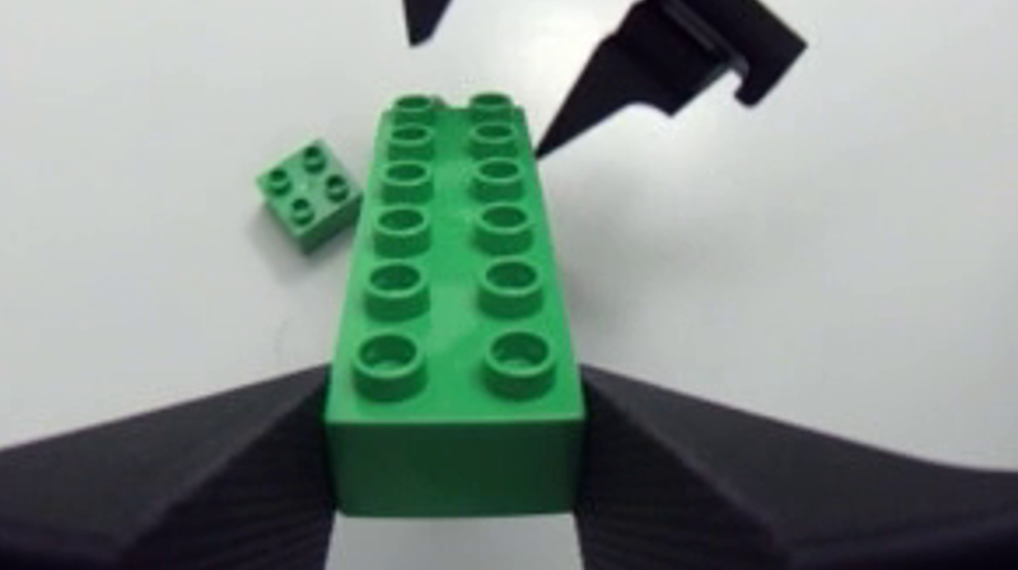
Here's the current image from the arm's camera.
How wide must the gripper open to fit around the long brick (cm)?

Around 3.1 centimetres across.

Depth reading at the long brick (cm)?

12.2 centimetres from the camera.

